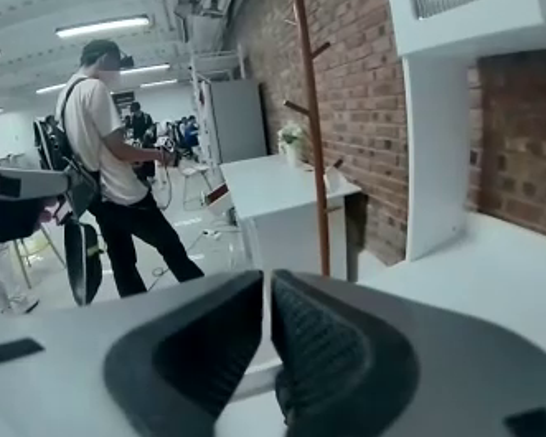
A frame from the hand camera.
Query: What's the depth of point <436, 152> in this frame? In metres, please. Reply in plain English.
Result: From where the picture was taken, point <436, 152> is about 0.52m away.
Query: What's the depth of point <170, 56> in this frame? In metres, please. Reply in plain English.
Result: From where the picture was taken, point <170, 56> is about 3.65m away.
Query: What's the depth of point <302, 241> in this frame? In metres, please. Reply in plain English.
Result: From where the picture was taken, point <302, 241> is about 1.21m away.
Query: What's the depth of point <78, 9> in this frame? In metres, please. Reply in plain English.
Result: From where the picture was taken, point <78, 9> is about 1.73m away.
Query: What's the depth of point <136, 20> in this frame? In metres, please. Reply in plain English.
Result: From where the picture was taken, point <136, 20> is about 2.16m away.
Query: What's the depth of point <215, 202> in this frame? In metres, please. Reply in plain English.
Result: From where the picture was taken, point <215, 202> is about 1.92m away.
Query: what is distance between point <78, 9> and point <99, 2>
In metres, please. Reply in plain English.
Result: The distance from point <78, 9> to point <99, 2> is 0.31m.
